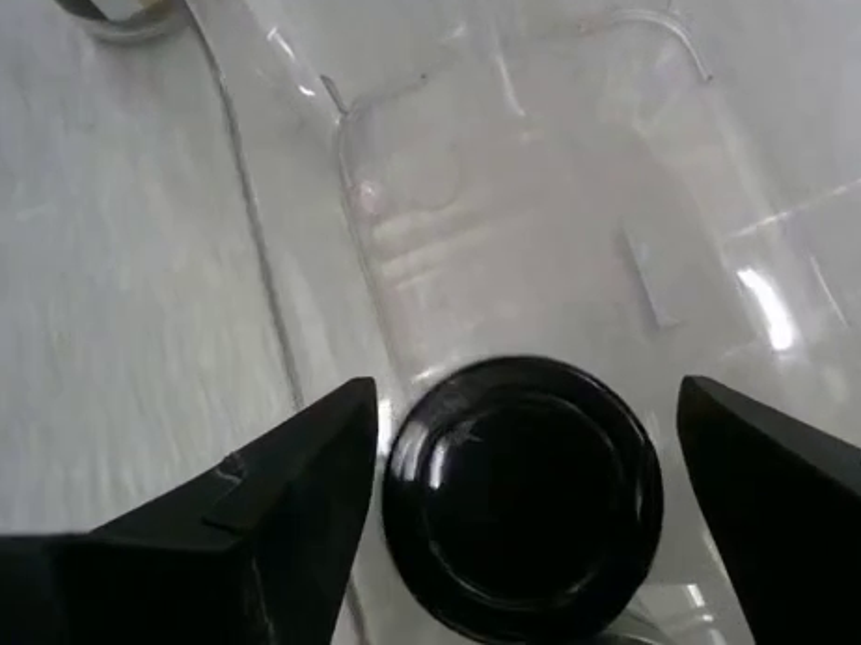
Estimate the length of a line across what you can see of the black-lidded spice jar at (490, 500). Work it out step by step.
Actual size: about 4.7 cm
Edges: (382, 500), (662, 500)
Size in pixels = 662 - 382 = 280 px
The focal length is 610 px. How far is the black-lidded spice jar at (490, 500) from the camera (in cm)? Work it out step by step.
Distance from the camera = focal length * actual size / size in pixels = 610 * 4.7 / 280 = 10.2 cm
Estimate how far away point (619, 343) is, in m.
0.208
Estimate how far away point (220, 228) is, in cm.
22.5
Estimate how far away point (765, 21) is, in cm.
23.5
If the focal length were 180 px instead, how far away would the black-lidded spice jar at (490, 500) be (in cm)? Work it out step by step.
Distance from the camera = focal length * actual size / size in pixels = 180 * 4.7 / 280 = 3.0 cm
